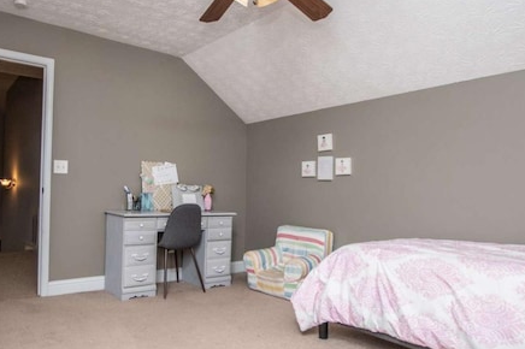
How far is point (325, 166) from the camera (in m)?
3.984
